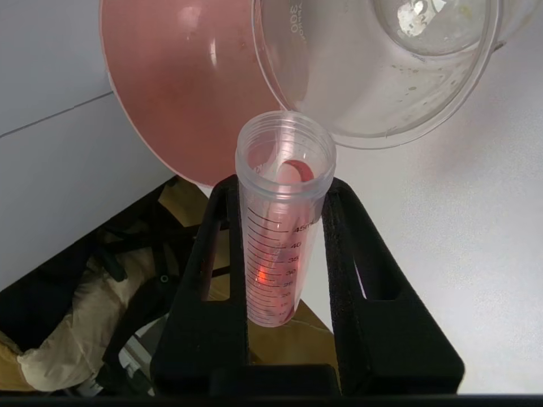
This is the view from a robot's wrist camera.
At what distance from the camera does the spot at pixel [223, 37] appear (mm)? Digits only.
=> 264
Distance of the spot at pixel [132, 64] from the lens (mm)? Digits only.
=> 261
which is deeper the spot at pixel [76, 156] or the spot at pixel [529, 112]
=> spot at pixel [76, 156]
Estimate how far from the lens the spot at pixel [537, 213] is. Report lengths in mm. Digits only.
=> 219
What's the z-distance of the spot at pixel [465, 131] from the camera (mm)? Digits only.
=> 218
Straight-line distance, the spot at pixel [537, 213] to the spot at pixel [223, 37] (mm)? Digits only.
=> 233
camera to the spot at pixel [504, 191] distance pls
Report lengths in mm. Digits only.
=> 223
